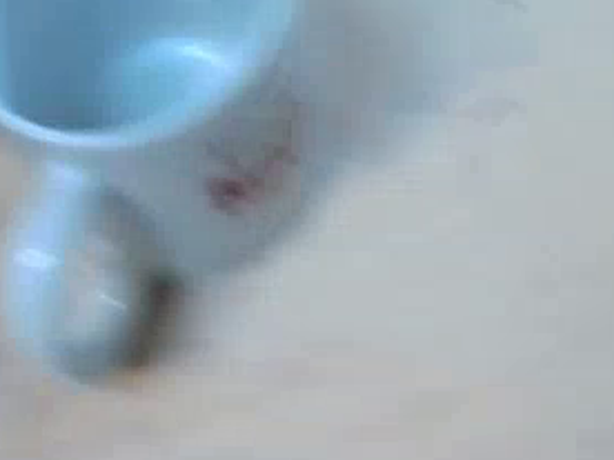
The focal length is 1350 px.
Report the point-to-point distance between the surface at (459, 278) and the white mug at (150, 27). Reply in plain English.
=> Measured in 3D, the distance from the surface at (459, 278) to the white mug at (150, 27) is 0.111 m.
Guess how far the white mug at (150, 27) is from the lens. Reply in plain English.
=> Measured from the camera, the white mug at (150, 27) is 0.386 m away.
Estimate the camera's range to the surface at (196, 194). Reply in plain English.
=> The distance from the camera to the surface at (196, 194) comes out to 0.339 m.
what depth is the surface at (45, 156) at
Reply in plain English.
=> The depth at the surface at (45, 156) is 0.313 m.
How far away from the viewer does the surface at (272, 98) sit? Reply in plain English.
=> The surface at (272, 98) sits 0.330 m from the camera.
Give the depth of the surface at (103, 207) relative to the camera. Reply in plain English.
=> The image puts the surface at (103, 207) at a depth of 0.327 m.
